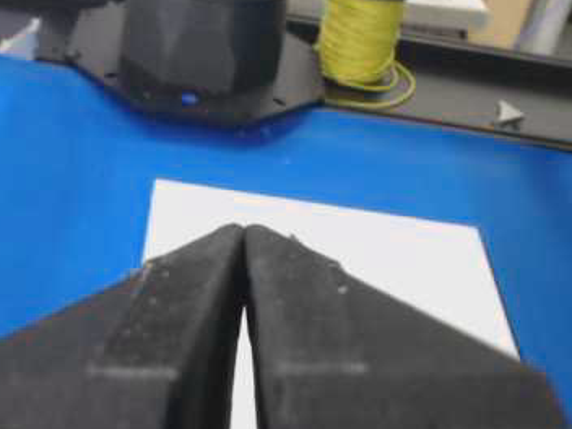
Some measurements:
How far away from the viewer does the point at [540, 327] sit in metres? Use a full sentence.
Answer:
The distance between the lens and the point at [540, 327] is 0.664 m.
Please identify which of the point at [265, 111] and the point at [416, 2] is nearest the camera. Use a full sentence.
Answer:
Of the point at [265, 111] and the point at [416, 2], the camera is closer to the point at [265, 111].
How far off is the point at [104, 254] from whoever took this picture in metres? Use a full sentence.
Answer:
Relative to the camera, the point at [104, 254] sits at a depth of 0.634 m.
